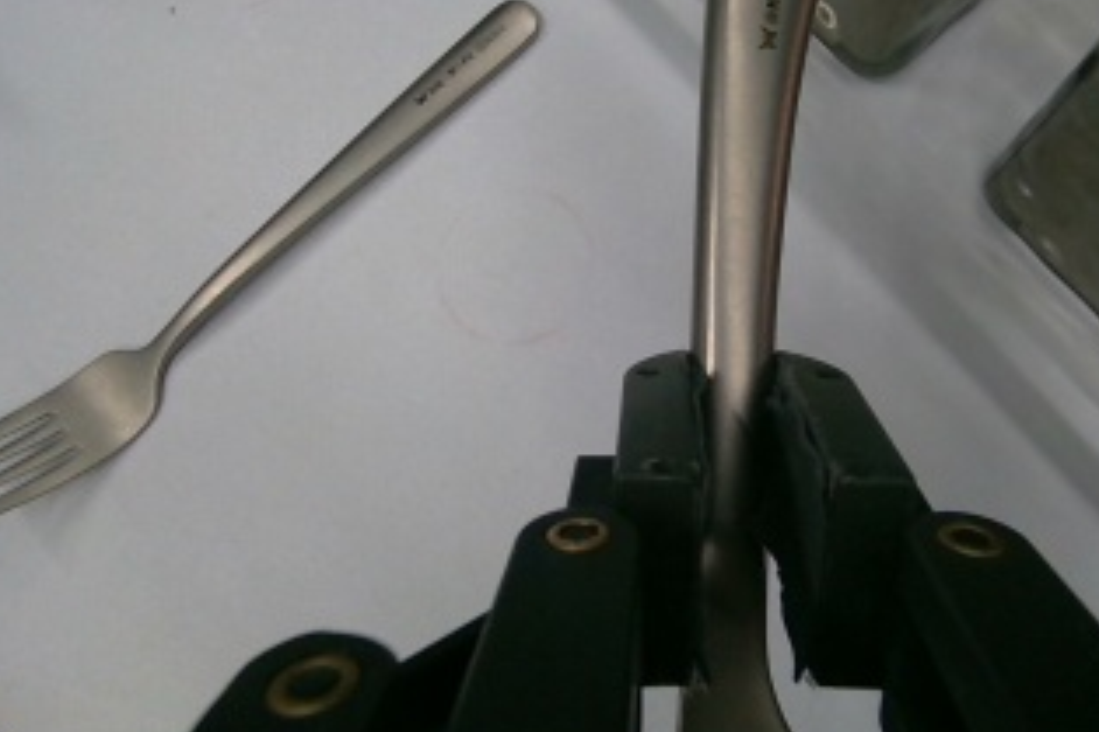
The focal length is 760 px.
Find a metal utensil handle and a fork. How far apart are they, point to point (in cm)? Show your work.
Metal utensil handle: pixel (502, 33), depth ≈ 19.3 cm
Fork: pixel (43, 446), depth ≈ 18.9 cm
Gap in the image plane ≈ 15.5 cm
Depth gap = 19.3 - 18.9 = 0.4 cm
Total distance = √(gap in the image plane² + depth gap²) = √(15.5² + 0.4²) = 15.5 cm
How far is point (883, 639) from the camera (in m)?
0.072
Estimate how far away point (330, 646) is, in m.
0.059
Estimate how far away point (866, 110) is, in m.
0.183
